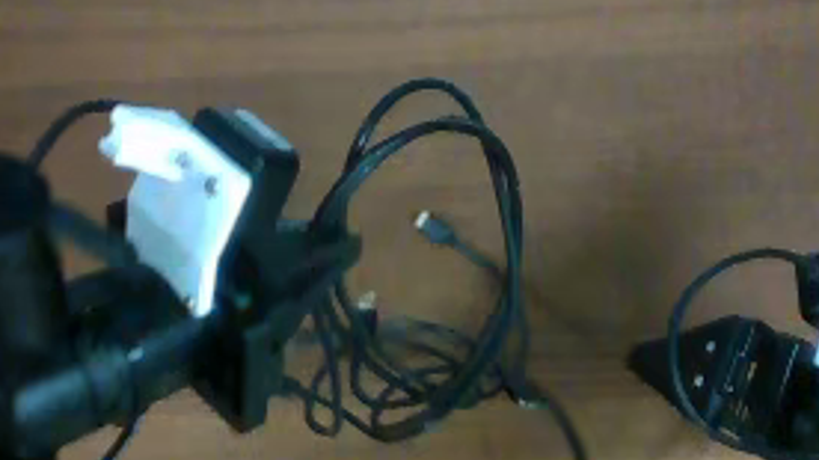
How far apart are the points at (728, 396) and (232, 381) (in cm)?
31.3
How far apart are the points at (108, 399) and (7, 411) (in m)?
0.062
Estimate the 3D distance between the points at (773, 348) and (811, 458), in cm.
6.9
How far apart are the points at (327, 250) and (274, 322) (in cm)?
7.3
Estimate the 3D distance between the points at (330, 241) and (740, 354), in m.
0.263
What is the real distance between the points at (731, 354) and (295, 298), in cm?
26.7
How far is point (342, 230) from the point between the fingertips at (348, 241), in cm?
0.9
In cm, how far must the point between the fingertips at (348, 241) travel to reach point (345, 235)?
1.4
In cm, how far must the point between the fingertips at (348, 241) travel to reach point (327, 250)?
2.5
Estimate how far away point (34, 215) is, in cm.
46.9
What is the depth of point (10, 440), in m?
0.493
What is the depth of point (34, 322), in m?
0.492
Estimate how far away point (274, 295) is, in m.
0.552
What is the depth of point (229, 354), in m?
0.558
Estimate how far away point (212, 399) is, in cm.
58.8
